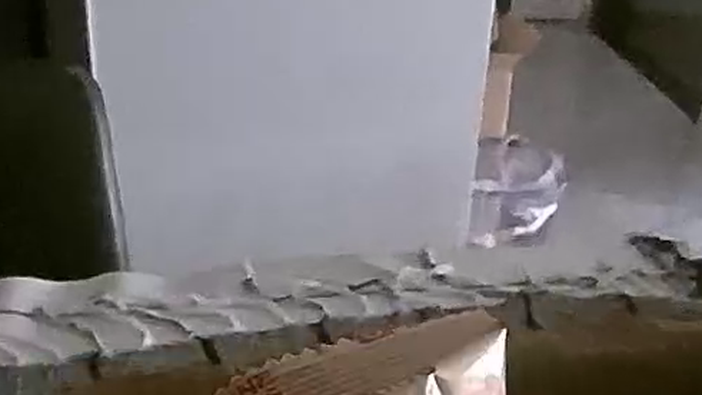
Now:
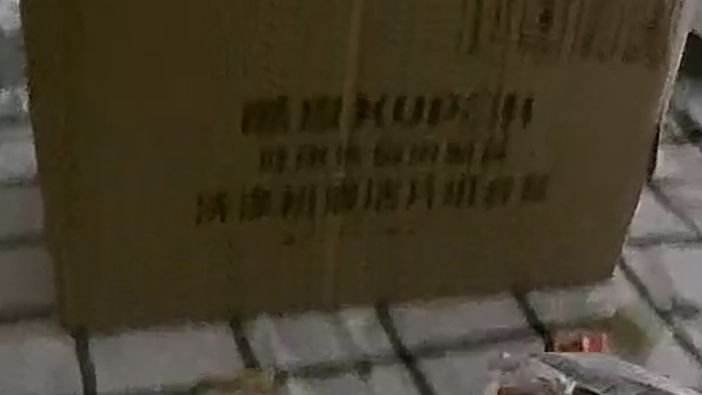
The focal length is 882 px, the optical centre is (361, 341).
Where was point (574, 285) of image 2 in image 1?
out of view
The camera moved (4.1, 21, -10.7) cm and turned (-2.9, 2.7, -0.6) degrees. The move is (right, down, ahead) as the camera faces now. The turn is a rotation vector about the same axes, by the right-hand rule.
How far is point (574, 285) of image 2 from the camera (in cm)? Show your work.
Match in image 1: out of view, so can't triangulate
Depth ≈ 37.4 cm
